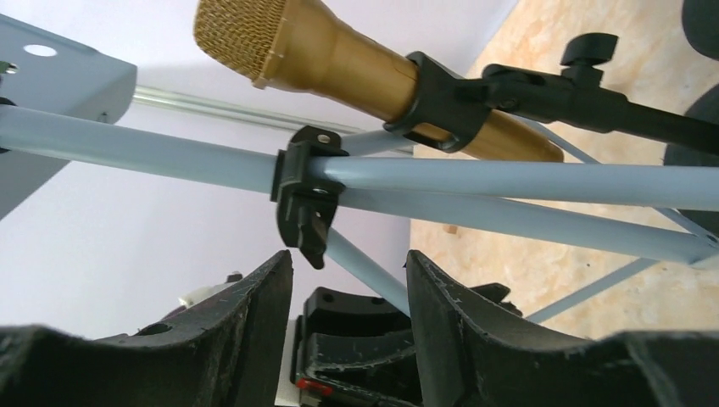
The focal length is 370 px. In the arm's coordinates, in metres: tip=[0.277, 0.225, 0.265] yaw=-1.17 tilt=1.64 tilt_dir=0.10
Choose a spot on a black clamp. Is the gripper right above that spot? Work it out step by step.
Black clamp: at (307, 191)
Where the gripper would land: right of the image
Offset right in the image: about 0.006 m, ignoring height (the point only appears left of the landing spot because of the viewpoint)
Offset up in the image: about 0.034 m
Image right, in the arm's axes = (cos(yaw), sin(yaw)) = (cos(-1.17), sin(-1.17)) = (0.390, -0.921)
Image up, in the arm's axes = (-sin(yaw), cos(yaw)) = (0.921, 0.390)
Move = offset right * image right + offset up * image up = 0.006 * (0.390, -0.921) + 0.034 * (0.921, 0.390) = (0.034, 0.008) m
Target = tip + move = (0.277, 0.225) + (0.034, 0.008) = (0.311, 0.233) m
Distance to move = sqrt(0.034^2 + 0.008^2) = 0.035 m
Lined up (within 0.02 m)? 0.035 >= 0.02, so no
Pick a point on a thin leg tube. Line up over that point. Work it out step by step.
Thin leg tube: at (373, 275)
Where the gripper would land: right of the image
Offset right in the image: about -0.040 m
Offset up in the image: about 0.036 m
Image right, in the arm's axes = (cos(yaw), sin(yaw)) = (cos(-1.17), sin(-1.17)) = (0.390, -0.921)
Image up, in the arm's axes = (-sin(yaw), cos(yaw)) = (0.921, 0.390)
Move = offset right * image right + offset up * image up = -0.040 * (0.390, -0.921) + 0.036 * (0.921, 0.390) = (0.018, 0.051) m
Target = tip + move = (0.277, 0.225) + (0.018, 0.051) = (0.295, 0.276) m
Distance to move = sqrt(0.018^2 + 0.051^2) = 0.054 m
Already lined up (within 0.02 m)? 0.054 >= 0.02, so no
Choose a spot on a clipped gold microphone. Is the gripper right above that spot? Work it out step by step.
Clipped gold microphone: at (339, 59)
Where the gripper would land: right of the image
Offset right in the image: about 0.061 m, ignoring height (the point only appears left of the landing spot because of the viewpoint)
Offset up in the image: about 0.062 m
Image right, in the arm's axes = (cos(yaw), sin(yaw)) = (cos(-1.17), sin(-1.17)) = (0.390, -0.921)
Image up, in the arm's axes = (-sin(yaw), cos(yaw)) = (0.921, 0.390)
Move = offset right * image right + offset up * image up = 0.061 * (0.390, -0.921) + 0.062 * (0.921, 0.390) = (0.081, -0.032) m
Target = tip + move = (0.277, 0.225) + (0.081, -0.032) = (0.358, 0.193) m
Distance to move = sqrt(0.081^2 + (-0.032)^2) = 0.087 m
Lined up (within 0.02 m)? 0.087 >= 0.02, so no
